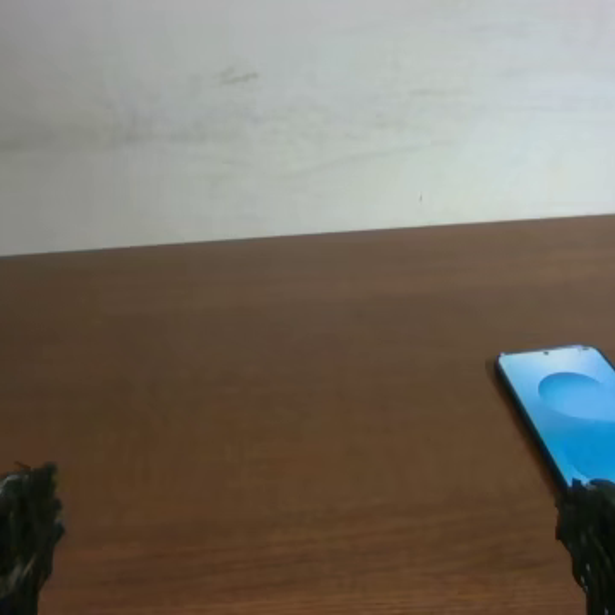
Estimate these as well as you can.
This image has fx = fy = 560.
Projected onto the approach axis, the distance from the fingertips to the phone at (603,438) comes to 0.189 m.
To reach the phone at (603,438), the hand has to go right.
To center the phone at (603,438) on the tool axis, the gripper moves 0.167 m right and 0.140 m down.
